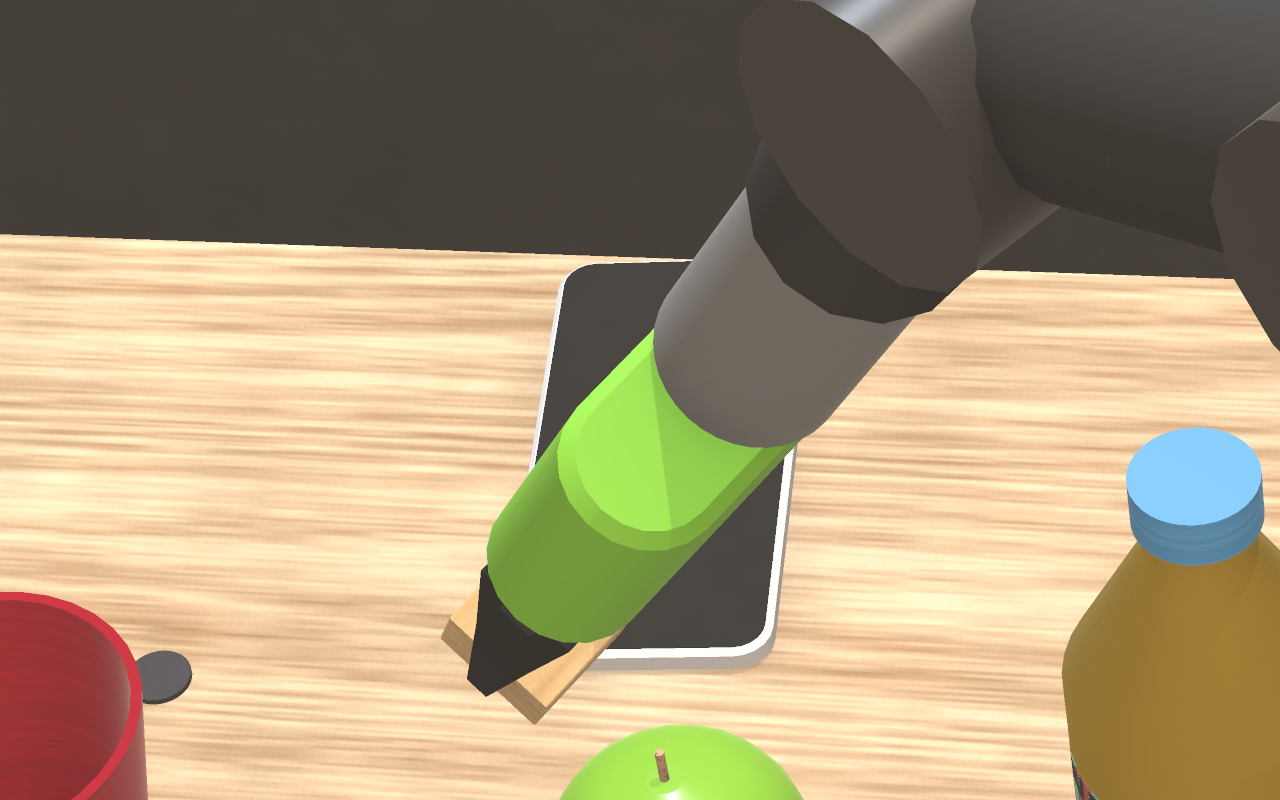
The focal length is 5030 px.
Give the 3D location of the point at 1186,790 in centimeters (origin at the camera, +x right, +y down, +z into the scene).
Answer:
(12.4, 8.8, 113.7)

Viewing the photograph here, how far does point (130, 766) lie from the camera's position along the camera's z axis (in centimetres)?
128.6

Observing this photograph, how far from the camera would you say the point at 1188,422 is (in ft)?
4.65

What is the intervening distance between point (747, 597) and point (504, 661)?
0.30 meters

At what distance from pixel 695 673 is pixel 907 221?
0.54m

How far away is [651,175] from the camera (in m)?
1.81

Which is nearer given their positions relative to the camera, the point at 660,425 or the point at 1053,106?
the point at 1053,106

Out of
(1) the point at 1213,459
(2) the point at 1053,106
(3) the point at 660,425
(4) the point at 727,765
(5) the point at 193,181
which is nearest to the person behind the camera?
(2) the point at 1053,106

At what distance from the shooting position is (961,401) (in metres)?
1.44

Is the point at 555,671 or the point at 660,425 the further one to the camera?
the point at 555,671

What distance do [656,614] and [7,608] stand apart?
0.594 ft

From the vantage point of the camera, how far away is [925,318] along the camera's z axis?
146.2cm

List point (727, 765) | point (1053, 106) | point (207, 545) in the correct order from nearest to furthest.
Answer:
point (1053, 106) → point (727, 765) → point (207, 545)

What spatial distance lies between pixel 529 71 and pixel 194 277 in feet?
0.96

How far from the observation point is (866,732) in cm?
135.3

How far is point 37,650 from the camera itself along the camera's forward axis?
1.33 meters

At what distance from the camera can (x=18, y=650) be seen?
1.33 m

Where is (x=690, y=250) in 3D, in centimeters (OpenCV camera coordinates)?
(1.8, -5.4, 183.0)

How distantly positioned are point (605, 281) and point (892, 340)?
537mm

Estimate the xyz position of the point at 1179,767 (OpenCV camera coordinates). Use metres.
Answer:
(0.122, 0.083, 1.134)

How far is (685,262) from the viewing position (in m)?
1.48

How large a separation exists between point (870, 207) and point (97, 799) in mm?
470
